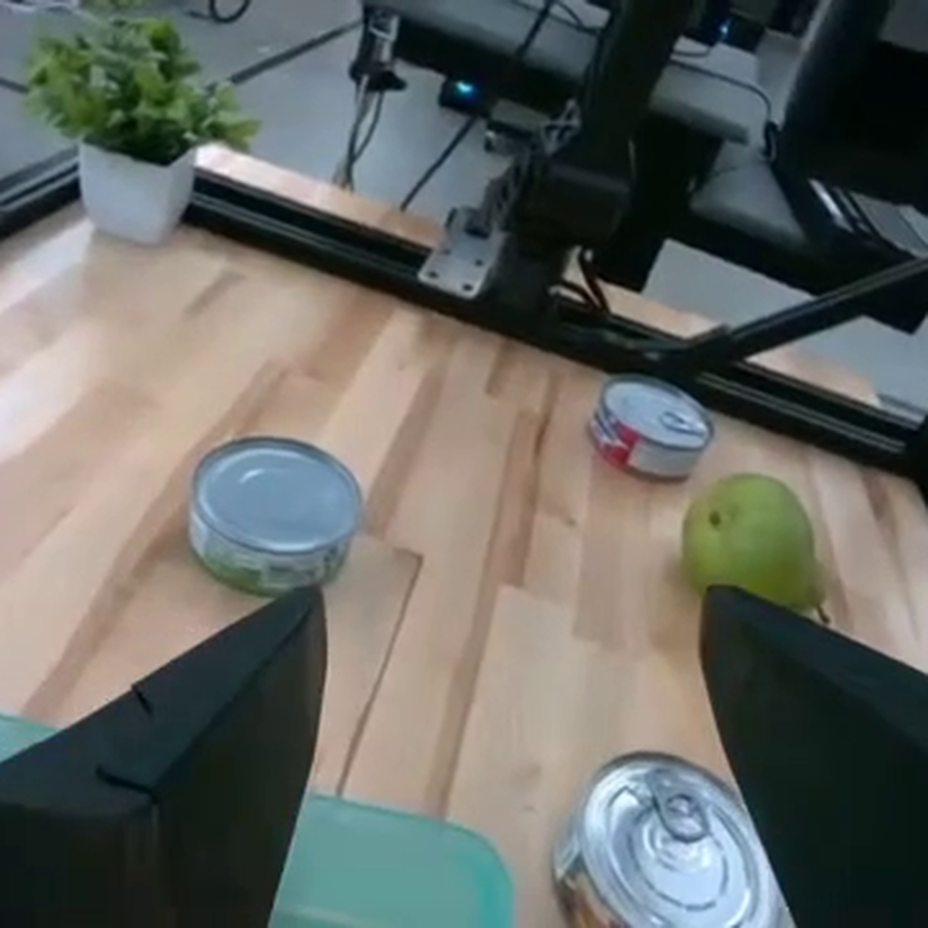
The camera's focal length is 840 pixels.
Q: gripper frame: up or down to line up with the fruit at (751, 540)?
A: You'd move down.
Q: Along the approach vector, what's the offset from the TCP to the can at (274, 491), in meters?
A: About 0.294 m, forward only.
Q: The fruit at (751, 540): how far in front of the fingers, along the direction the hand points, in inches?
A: About 12.9 in along the axis.
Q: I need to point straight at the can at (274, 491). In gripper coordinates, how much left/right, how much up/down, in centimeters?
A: Move the gripper 9.7 cm left and 9.7 cm down.
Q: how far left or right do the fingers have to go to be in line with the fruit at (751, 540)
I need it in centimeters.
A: Looks like 15.8 cm right.
